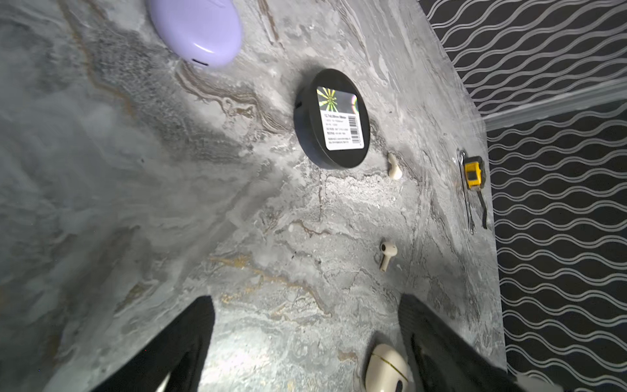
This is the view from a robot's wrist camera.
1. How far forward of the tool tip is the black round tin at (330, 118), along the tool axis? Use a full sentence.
Looking down the gripper's axis, the fingertips are behind the black round tin at (330, 118) by 12.4 centimeters.
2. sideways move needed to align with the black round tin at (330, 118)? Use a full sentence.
The left/right displacement of the black round tin at (330, 118) relative to the tool tip is 1.8 centimeters right.
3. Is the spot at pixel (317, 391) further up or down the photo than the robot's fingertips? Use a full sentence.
In the photo, the spot at pixel (317, 391) appears further down.
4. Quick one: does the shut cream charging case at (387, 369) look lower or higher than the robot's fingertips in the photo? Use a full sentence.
The shut cream charging case at (387, 369) is lower in the photo.
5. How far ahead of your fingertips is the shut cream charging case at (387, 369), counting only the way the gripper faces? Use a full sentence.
Along the gripper's pointing direction, the shut cream charging case at (387, 369) lies ahead of the fingertips by 4.5 centimeters.
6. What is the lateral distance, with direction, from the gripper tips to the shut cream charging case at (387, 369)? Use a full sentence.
To be in line with the shut cream charging case at (387, 369), the fingertips should slide 7.2 centimeters right.
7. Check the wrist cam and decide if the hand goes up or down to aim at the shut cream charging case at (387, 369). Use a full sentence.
From the wrist cam's viewpoint, getting the tool on the shut cream charging case at (387, 369) means going down.
